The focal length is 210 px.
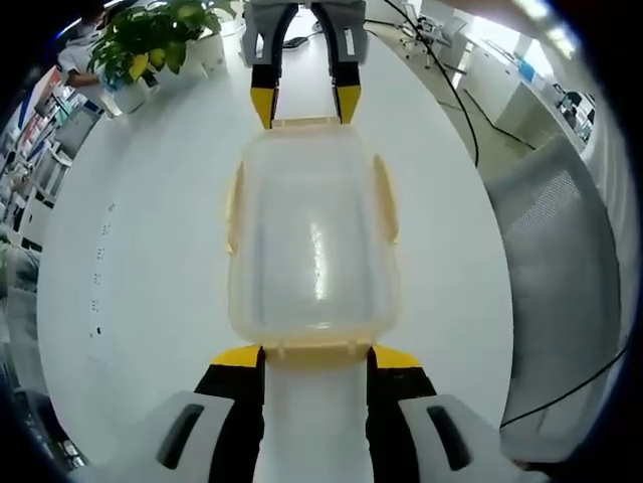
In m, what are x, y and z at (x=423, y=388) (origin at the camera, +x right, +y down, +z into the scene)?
(0.041, 0.054, 0.062)

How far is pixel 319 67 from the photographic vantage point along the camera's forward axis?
0.324m

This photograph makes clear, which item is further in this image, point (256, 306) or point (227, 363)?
point (256, 306)

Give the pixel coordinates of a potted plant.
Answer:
(151,44)

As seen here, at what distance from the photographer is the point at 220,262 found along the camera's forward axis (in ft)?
0.668

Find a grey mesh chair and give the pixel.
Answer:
(558, 252)

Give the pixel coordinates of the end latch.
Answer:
[313,349]

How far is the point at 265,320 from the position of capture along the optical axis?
0.576ft

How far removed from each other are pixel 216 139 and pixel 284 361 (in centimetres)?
30.4

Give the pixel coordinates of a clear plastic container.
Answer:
(311, 242)

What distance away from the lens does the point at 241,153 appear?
0.247 metres

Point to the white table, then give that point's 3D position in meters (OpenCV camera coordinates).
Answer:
(151, 252), at (-0.212, 0.004, 0.208)

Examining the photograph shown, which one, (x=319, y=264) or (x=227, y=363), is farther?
(x=319, y=264)

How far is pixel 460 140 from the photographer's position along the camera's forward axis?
0.851 ft

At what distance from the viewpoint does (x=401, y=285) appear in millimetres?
195

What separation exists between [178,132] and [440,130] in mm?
448

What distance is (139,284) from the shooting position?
0.642ft

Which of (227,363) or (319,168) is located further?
(319,168)

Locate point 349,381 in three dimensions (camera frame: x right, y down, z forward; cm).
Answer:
(2.8, 12.3, 16.9)

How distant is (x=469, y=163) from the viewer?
245 millimetres

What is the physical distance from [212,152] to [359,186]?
0.207m

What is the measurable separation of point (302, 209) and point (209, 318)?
5.74 inches
